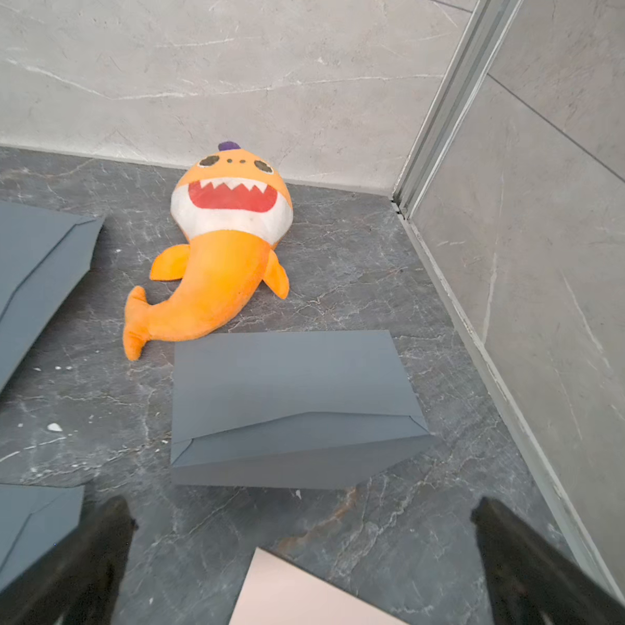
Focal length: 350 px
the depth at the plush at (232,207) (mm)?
Around 317 mm.

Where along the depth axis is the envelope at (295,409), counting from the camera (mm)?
Around 299 mm.

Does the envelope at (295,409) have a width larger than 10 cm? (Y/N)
Y

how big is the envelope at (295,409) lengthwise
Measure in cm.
Looks like 21.8 cm.

